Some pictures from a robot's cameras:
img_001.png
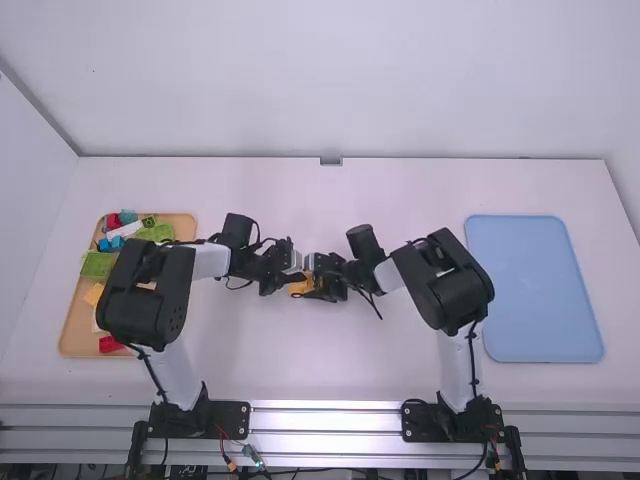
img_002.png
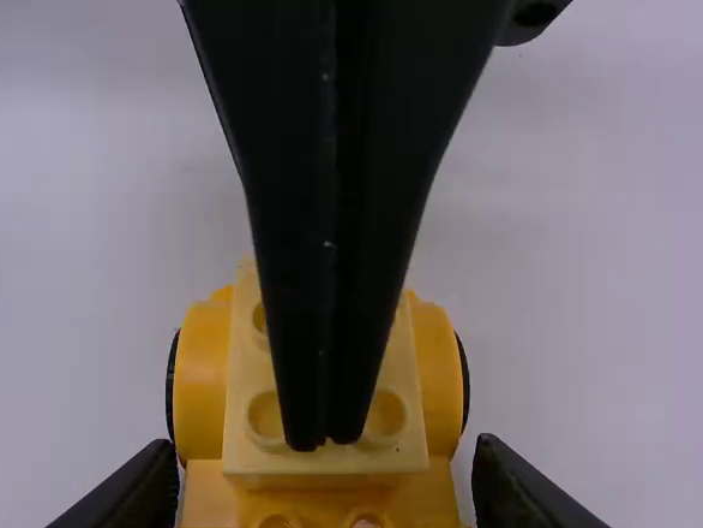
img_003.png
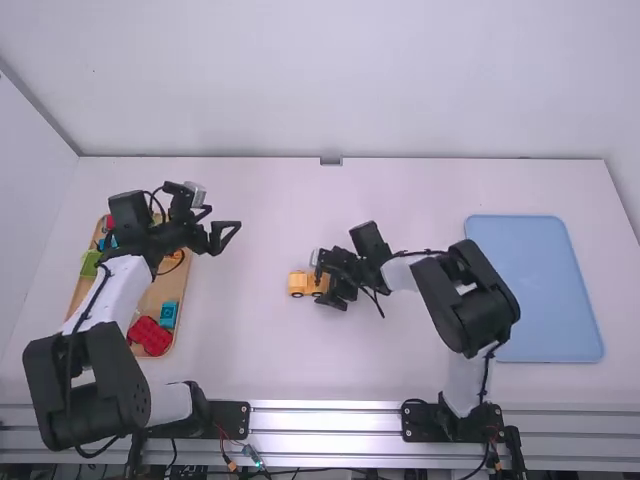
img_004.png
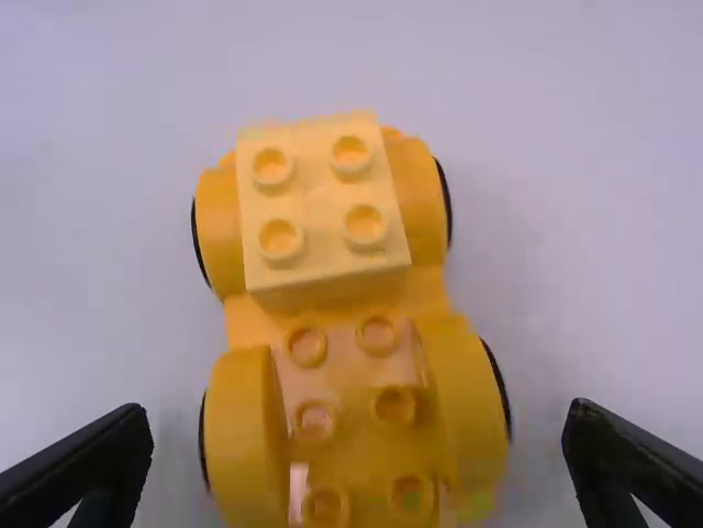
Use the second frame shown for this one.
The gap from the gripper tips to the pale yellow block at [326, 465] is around one inch.
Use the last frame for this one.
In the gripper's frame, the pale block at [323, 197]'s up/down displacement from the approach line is two inches up.
